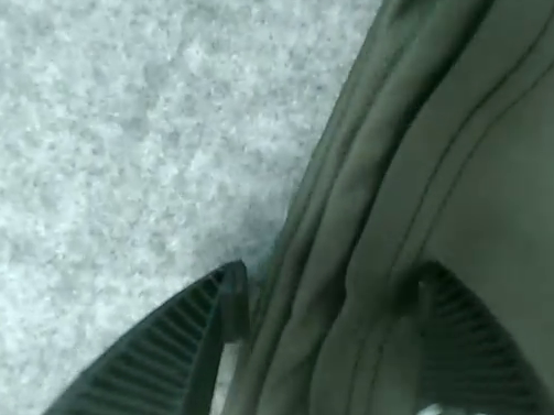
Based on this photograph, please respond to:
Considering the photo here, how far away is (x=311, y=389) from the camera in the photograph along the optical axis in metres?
0.117

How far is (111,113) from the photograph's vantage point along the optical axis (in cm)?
11.2

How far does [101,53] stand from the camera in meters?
0.109

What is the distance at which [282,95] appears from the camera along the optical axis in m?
0.114

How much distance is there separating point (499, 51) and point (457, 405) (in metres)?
0.075

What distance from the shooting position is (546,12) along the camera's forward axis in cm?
11.0

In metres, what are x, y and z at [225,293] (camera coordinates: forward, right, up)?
(0.110, -0.011, -0.019)

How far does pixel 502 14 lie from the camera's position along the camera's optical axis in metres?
0.109

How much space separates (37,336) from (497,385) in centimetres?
10.1

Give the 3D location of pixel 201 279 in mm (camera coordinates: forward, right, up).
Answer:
(115, -17, -16)

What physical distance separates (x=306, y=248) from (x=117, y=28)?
0.064 m

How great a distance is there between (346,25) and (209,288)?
0.067m

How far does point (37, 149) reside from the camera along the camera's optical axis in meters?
0.112

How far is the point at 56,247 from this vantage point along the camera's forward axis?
11.7 cm

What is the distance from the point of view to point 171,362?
0.094 meters

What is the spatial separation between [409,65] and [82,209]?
80 mm

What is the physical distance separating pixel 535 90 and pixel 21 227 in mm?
121

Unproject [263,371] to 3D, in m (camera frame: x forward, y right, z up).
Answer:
(0.115, -0.003, -0.038)
